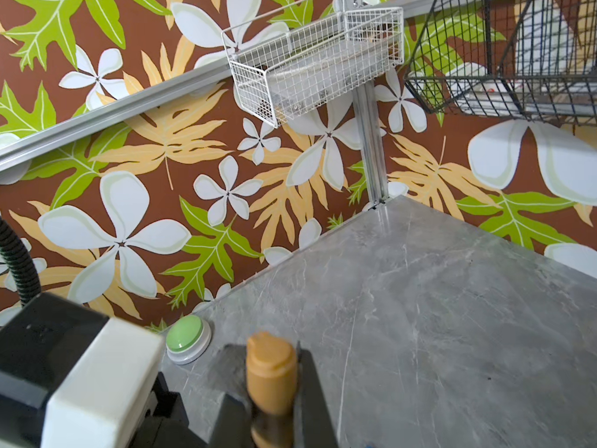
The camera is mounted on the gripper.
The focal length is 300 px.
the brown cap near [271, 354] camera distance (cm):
7.6
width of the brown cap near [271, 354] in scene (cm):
1.3
